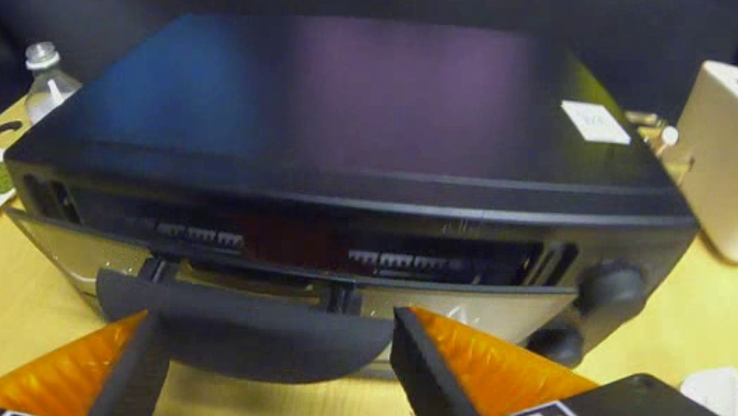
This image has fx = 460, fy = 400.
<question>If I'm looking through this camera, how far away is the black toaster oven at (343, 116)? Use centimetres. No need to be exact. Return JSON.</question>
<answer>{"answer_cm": 21}</answer>
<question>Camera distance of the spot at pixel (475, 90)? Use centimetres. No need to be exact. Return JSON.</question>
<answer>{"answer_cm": 23}</answer>
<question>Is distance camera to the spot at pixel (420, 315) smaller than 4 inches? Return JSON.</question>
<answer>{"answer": false}</answer>
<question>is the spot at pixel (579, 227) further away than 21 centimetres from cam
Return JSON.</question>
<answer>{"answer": false}</answer>
